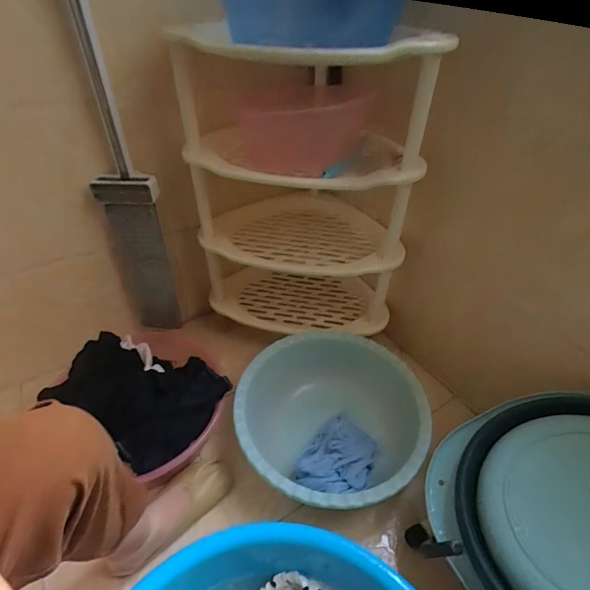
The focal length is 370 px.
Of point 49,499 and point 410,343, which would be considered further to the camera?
point 410,343

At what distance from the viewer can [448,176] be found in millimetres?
733

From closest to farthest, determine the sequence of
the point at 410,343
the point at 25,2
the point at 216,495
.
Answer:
the point at 25,2 → the point at 216,495 → the point at 410,343

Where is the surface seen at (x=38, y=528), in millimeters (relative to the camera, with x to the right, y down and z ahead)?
(-208, 190, 302)

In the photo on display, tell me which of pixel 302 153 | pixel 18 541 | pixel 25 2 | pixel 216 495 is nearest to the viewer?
pixel 18 541

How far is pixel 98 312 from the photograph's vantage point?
90.7 centimetres

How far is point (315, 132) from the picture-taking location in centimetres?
76.7

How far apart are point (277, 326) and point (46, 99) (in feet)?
2.108

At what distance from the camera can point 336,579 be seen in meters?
0.540

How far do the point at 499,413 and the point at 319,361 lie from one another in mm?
387

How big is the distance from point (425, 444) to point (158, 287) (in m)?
0.680

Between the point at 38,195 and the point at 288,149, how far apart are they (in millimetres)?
518

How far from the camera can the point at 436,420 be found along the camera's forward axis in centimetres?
86.4

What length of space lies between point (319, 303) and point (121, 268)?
19.89 inches

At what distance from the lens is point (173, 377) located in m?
0.715

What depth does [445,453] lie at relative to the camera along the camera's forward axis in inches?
24.78

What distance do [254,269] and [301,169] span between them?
312mm

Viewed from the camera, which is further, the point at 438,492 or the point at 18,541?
the point at 438,492

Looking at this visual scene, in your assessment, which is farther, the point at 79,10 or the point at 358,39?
the point at 358,39

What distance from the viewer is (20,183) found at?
26.63 inches

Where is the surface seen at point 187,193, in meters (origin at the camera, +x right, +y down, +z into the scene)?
(-0.236, -0.223, 0.820)

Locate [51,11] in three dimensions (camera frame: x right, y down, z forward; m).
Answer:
(-0.369, -0.429, 0.564)

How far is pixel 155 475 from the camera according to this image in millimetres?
630
